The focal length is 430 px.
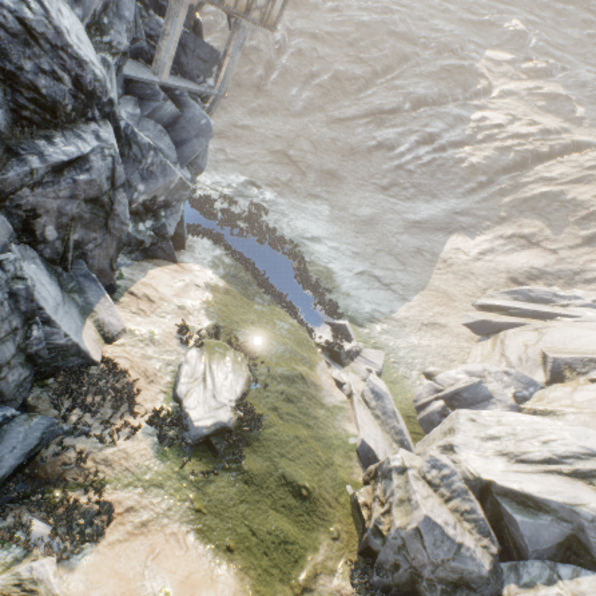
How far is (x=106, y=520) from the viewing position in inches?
318

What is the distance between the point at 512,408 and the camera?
17095 millimetres

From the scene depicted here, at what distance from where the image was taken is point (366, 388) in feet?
55.6

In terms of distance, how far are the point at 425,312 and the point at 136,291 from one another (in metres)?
16.6

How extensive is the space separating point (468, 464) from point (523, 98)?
4822 centimetres

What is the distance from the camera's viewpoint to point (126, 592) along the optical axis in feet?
24.0

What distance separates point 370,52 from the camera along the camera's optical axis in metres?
45.3

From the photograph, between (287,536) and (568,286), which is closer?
(287,536)

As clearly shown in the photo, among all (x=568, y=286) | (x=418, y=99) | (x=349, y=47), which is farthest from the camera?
(x=349, y=47)

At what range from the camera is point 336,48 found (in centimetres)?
4386

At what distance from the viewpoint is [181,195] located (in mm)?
16713

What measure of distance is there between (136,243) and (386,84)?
36065 millimetres

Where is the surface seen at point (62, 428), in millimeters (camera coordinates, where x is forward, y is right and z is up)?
(8611, -4879, -2678)

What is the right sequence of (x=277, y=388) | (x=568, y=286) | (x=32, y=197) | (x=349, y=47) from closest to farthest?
(x=32, y=197) → (x=277, y=388) → (x=568, y=286) → (x=349, y=47)

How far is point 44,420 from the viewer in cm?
816

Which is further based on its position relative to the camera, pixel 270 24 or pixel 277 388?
pixel 270 24

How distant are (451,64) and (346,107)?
16915 millimetres

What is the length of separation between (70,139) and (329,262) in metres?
17.5

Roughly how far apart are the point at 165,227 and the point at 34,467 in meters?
10.0

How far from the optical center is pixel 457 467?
13152 millimetres

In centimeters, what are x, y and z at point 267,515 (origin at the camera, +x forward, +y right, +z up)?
(1054, -77, -530)

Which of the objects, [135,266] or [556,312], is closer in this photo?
[135,266]

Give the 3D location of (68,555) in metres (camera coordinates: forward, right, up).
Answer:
(7.20, -3.94, -4.39)
